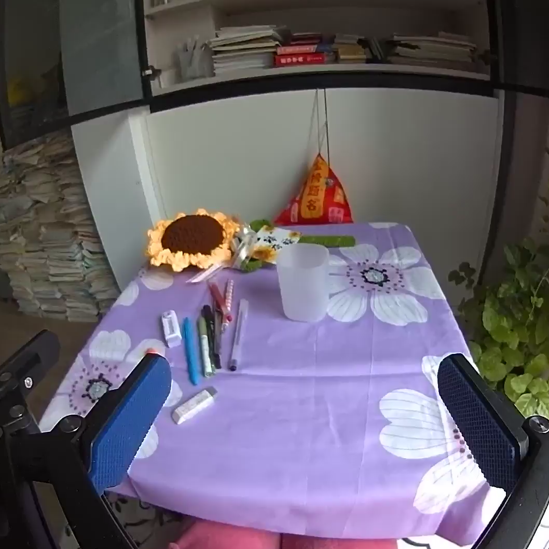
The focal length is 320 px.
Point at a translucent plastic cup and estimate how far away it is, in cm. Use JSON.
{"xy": [308, 302], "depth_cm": 44.5}
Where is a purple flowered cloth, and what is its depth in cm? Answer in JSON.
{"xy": [331, 434], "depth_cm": 30.6}
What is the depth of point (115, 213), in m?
0.878
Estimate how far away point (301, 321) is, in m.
0.465
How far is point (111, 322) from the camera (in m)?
0.477
